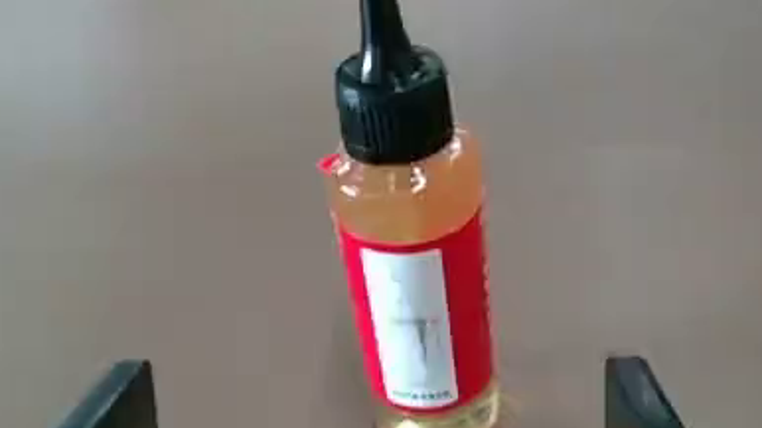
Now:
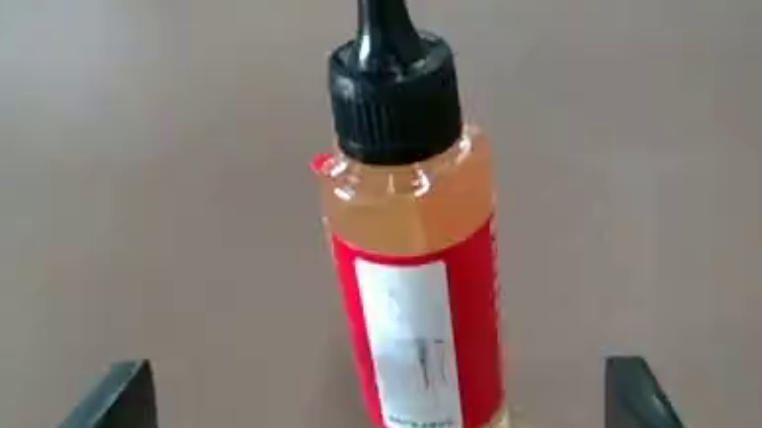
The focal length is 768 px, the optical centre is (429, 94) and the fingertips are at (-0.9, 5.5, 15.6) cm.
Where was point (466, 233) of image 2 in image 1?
[459, 223]
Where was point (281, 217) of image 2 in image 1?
[281, 214]
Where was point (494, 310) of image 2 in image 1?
[484, 291]
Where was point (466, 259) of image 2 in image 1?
[460, 246]
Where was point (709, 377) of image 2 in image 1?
[686, 356]
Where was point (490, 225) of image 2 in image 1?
[480, 216]
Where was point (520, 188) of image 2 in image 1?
[505, 182]
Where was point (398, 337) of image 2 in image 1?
[399, 318]
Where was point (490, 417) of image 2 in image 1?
[483, 388]
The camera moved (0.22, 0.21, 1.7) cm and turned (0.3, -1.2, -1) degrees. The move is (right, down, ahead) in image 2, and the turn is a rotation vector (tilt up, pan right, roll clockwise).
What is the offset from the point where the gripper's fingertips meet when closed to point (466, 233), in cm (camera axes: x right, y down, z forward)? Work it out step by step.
In image 1: (459, 223)
Lens distortion: small
Without the rotation = (459, 223) rotated by (-0.3, 1.2, 1) degrees = (473, 228)
Disparity in x = 473 - 466 = 7 px, too small to triangulate
Depth ≈ 13.7 cm
Right of the camera = (x - centre x) * depth / focal length = (466 - 429) * 13.7 / 768 = 0.7 cm
Down from the camera = (y - centre y) * depth / focal length = (233 - 94) * 13.7 / 768 = 2.5 cm
Offset = (right, down, depth) - fingertips = (0.7, 2.5, 13.7) - (-0.9, 5.5, 15.6) = (1.6, -3.0, -1.9) cm
Is that point where the fingertips would close? no
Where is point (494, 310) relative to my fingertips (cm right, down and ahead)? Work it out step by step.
In image 1: (484, 291)
Lens distortion: small, but the shift is too small to rely on once the turn is undone
Depth ≈ 15.2 cm
Right of the camera = (x - centre x) * depth / focal length = (494 - 429) * 15.2 / 768 = 1.3 cm
Down from the camera = (y - centre y) * depth / focal length = (310 - 94) * 15.2 / 768 = 4.3 cm
Offset = (right, down, depth) - fingertips = (1.3, 4.3, 15.2) - (-0.9, 5.5, 15.6) = (2.2, -1.2, -0.4) cm
Is that point where the fingertips would close? maybe
